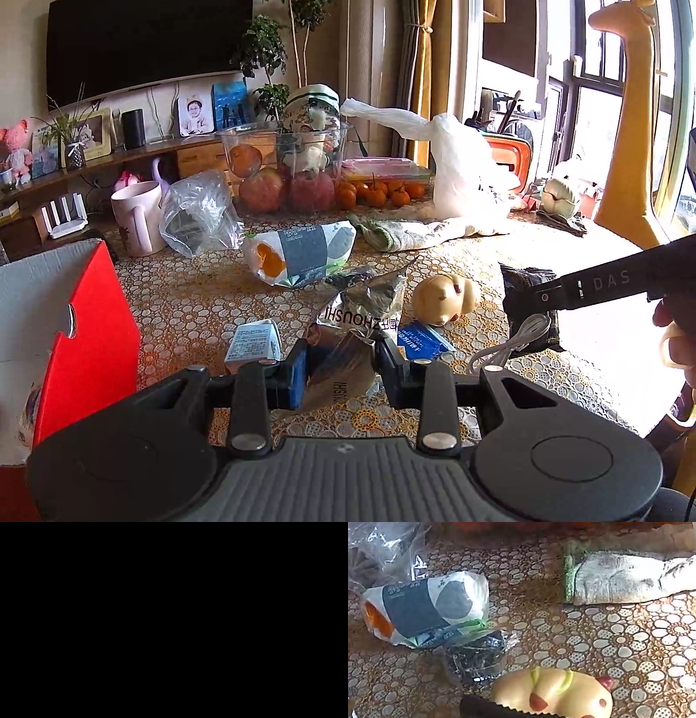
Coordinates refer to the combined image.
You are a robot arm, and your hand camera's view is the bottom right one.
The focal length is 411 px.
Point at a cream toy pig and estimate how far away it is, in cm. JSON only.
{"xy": [554, 694], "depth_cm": 23.6}
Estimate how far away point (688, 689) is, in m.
0.268
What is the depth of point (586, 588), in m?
0.353
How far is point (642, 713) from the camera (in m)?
0.263
